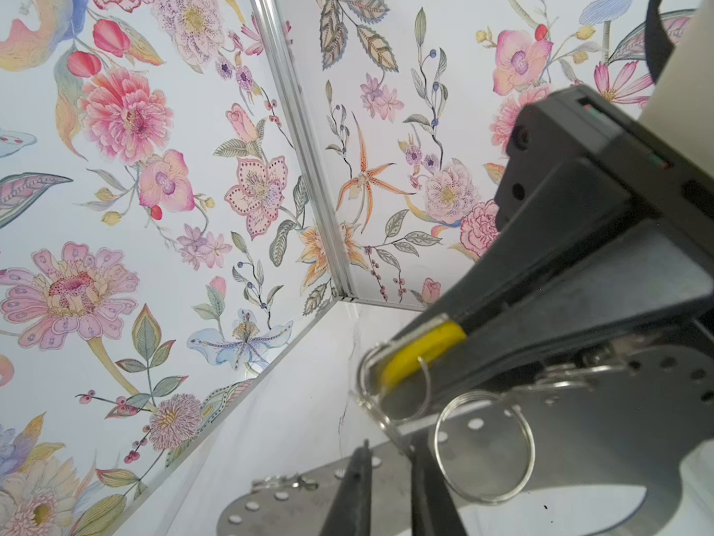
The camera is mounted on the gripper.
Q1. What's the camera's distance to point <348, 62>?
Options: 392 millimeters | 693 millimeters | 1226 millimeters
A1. 693 millimeters

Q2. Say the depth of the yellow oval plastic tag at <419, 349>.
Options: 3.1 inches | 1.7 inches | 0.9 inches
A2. 3.1 inches

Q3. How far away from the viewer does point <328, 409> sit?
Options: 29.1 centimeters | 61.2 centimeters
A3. 61.2 centimeters

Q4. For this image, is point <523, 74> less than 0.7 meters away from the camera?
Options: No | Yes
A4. Yes

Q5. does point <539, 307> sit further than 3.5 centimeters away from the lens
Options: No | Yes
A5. Yes

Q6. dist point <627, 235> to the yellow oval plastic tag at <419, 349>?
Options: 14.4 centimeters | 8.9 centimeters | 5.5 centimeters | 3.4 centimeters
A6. 5.5 centimeters

